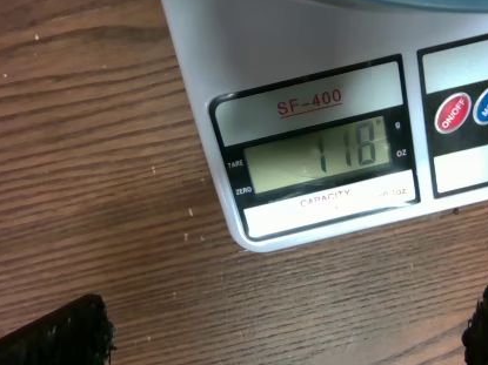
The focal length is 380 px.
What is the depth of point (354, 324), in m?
0.173
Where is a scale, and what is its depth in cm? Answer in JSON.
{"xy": [386, 116], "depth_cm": 13.7}
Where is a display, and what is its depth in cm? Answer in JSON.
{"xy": [339, 150], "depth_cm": 13.9}
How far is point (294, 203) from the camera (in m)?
0.145
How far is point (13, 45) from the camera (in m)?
0.144
